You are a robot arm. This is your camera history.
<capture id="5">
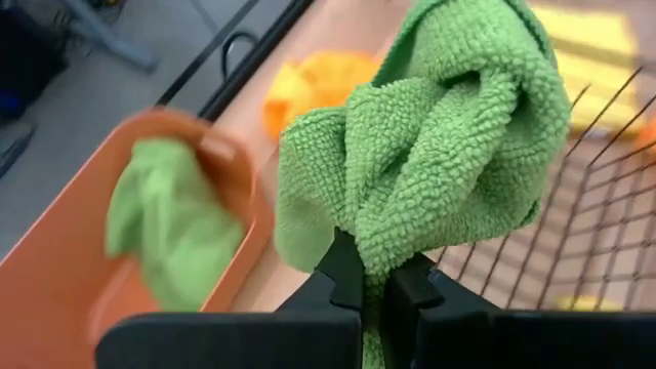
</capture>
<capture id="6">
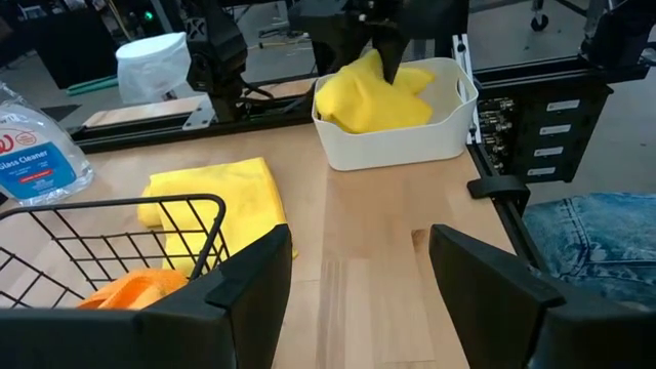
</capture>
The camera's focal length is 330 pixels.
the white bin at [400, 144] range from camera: 40.8 cm
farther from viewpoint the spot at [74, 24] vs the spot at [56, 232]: the spot at [74, 24]
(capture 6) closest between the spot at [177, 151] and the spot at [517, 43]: the spot at [177, 151]
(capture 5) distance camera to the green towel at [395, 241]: 8.0 cm
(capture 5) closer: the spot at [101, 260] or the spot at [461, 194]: the spot at [461, 194]
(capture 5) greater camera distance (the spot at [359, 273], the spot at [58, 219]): the spot at [58, 219]
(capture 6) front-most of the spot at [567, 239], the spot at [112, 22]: the spot at [567, 239]
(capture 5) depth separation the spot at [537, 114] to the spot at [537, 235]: 28.1 cm
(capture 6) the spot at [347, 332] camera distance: 29.1 cm
